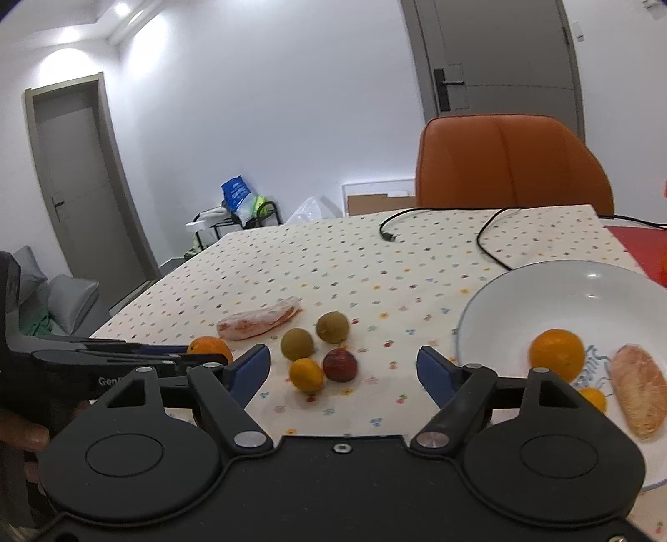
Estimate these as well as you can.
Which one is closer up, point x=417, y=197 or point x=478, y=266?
Point x=478, y=266
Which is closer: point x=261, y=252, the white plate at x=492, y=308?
The white plate at x=492, y=308
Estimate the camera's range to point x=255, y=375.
11.4 cm
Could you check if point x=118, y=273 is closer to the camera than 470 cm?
Yes
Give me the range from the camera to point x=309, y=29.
134.3 cm
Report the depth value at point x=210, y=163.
199.3 cm
